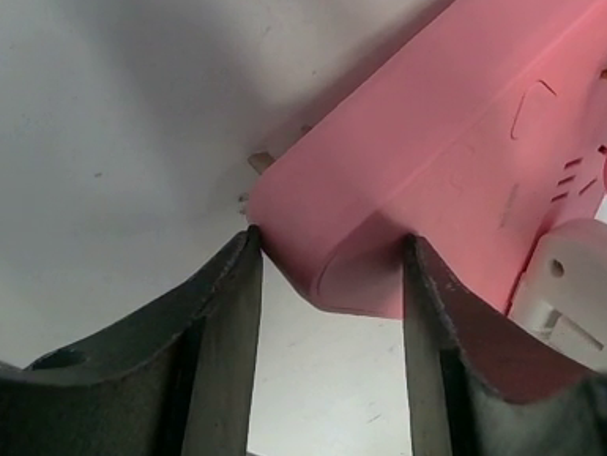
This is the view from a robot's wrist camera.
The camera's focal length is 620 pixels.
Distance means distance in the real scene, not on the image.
The distance from the point at (57, 11) to the point at (486, 242) is 12 cm.
Going straight from the point at (333, 246) to the point at (270, 169) covers 3 cm.
The point at (286, 232) sits 14 cm from the camera.
The point at (35, 175) is at a depth of 15 cm.
The photo places the point at (270, 169) at a depth of 15 cm.
From the viewpoint of this photo, the point at (95, 70) is 14 cm away.
Measured from the camera, the closer of the point at (57, 11) and the point at (486, 242) is the point at (57, 11).
